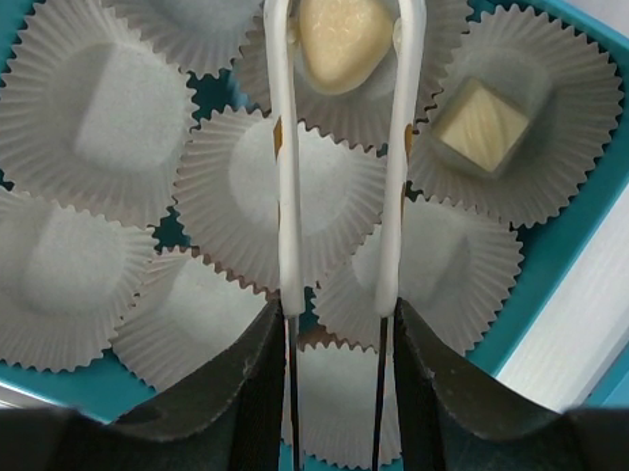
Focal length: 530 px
What depth does the camera see the square cream choc at (481,128) at, in millimeters? -> Approximately 184 millimetres.
Can you measure the white tweezers at (283,155) to the point at (224,102), in millimeters? -> Approximately 55 millimetres.
What distance separates the white tweezers at (283,155) from the camera, in millimeters? -> Approximately 137 millimetres.
Estimate the camera's range to the point at (143,329). (in millimeters) -> Approximately 215 millimetres.
Please tell me the depth of the rounded cream choc at (341,33) as seen from the camera. (in millimeters) -> Approximately 150 millimetres.
Estimate the camera's range to the paper cup at (447,11). (in millimeters) -> Approximately 162 millimetres.
Please report the distance between the lens and the point at (442,132). (in millimeters) -> Approximately 187 millimetres.
